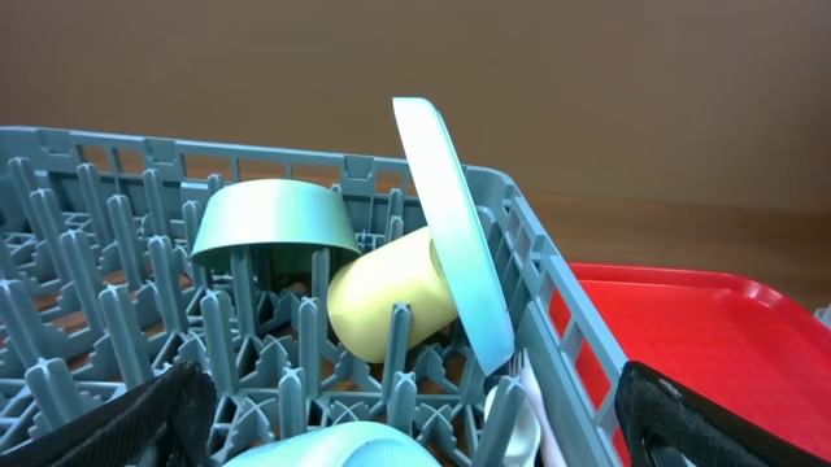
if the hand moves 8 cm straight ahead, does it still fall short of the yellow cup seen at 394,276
Yes

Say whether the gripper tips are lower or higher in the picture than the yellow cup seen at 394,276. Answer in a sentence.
The gripper tips are lower in the picture.

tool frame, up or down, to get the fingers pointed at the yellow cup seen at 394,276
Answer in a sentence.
For pointing at the yellow cup seen at 394,276, the required vertical shift in the tool frame is down.

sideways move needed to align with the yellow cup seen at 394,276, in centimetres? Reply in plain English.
1.3 cm left to line up with the yellow cup seen at 394,276.

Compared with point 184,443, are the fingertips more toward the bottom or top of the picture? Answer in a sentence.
The fingertips are closer to the top edge than point 184,443.

